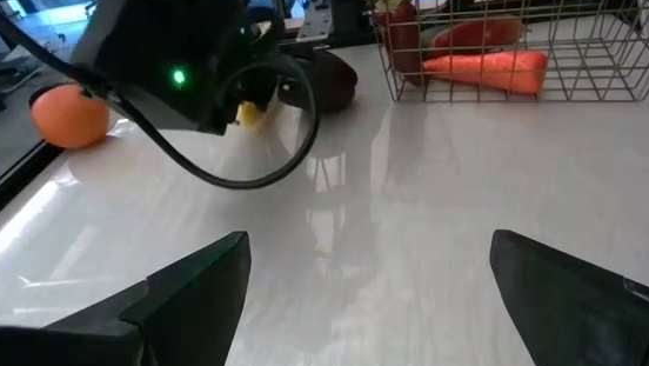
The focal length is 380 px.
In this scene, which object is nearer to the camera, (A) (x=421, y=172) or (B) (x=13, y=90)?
(A) (x=421, y=172)

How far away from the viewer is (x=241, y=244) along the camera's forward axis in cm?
9.9

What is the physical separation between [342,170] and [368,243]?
0.09m

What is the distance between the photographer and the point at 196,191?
366 mm

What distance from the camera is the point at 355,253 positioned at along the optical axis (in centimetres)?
27.7

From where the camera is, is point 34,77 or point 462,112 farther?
point 34,77

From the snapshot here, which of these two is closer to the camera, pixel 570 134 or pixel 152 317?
pixel 152 317

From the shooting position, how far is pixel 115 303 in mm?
67

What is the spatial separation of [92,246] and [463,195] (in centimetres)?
31.7

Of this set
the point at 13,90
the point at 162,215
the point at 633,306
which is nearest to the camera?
the point at 633,306

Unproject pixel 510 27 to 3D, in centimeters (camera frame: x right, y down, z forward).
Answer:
(21.6, -18.0, 43.3)

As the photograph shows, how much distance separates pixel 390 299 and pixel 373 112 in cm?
23.3

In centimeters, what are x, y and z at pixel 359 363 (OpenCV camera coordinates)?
(2.0, 10.3, 21.6)

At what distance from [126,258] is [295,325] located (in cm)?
16.4

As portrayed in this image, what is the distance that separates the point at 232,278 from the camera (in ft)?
0.30

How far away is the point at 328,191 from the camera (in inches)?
13.09

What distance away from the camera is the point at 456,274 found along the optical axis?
0.813 feet

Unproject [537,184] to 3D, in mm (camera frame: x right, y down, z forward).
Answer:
(169, 1, 295)

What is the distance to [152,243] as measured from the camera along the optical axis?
12.71 inches

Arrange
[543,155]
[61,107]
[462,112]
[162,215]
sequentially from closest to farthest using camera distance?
[543,155] < [162,215] < [462,112] < [61,107]

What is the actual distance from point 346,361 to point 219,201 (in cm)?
18.9

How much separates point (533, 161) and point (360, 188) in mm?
148

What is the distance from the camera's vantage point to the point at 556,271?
0.252 ft
